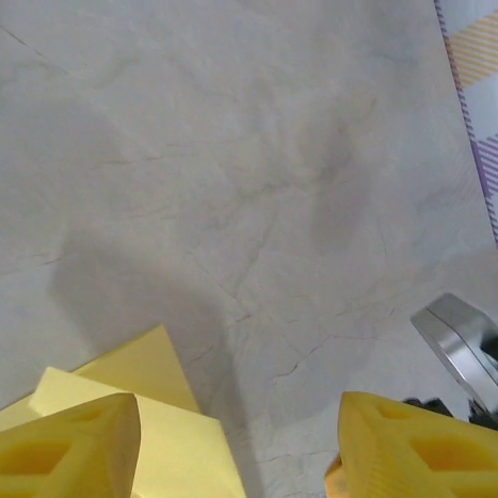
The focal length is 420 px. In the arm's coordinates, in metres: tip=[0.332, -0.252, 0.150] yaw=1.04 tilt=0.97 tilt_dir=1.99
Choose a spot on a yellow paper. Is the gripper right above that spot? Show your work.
Yellow paper: pixel (188, 474)
Going straight down, the gripper lands at: (49, 397)
Gap right in the image ~ 0.068 m
Gap up in the image ~ -0.039 m
Image right, in the arm's axes = (cos(yaw), sin(yaw)) = (cos(1.04), sin(1.04)) = (0.506, 0.862)
Image up, in the arm's axes = (-sin(yaw), cos(yaw)) = (-0.862, 0.506)
Move = gap right * image right + gap up * image up = 0.068 * (0.506, 0.862) + (-0.039) * (-0.862, 0.506) = (0.068, 0.039) m
Goal = tip + move = (0.332, -0.252) + (0.068, 0.039) = (0.400, -0.213) m
Length of the move = sqrt(0.068**2 + 0.039**2) = 0.078 m
Lined up (within 0.02 m)? 0.078 >= 0.02, so no
